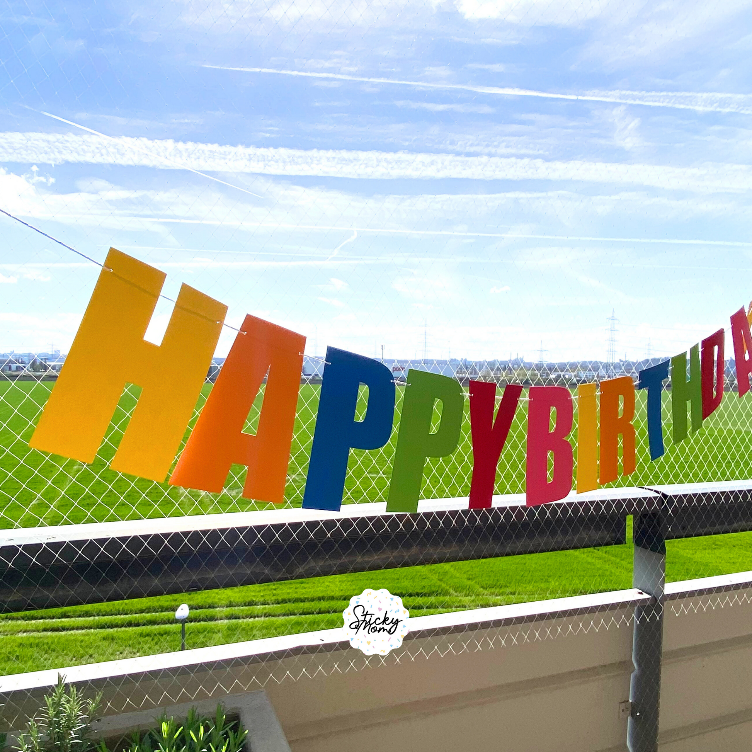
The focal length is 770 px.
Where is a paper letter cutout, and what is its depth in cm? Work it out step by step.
Location: (132, 363)
Edge pixels: (92, 460), (164, 275)
Apparent span = √((164 - 92)² + (460 - 275)²) = 199 px
Real span ≈ 20.0 cm
Depth = focal length · real span / apparent span = 770 · 20.0 / 199 = 77.4 cm
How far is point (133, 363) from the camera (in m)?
0.79
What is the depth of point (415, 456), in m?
0.92
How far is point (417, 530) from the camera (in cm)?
94.9
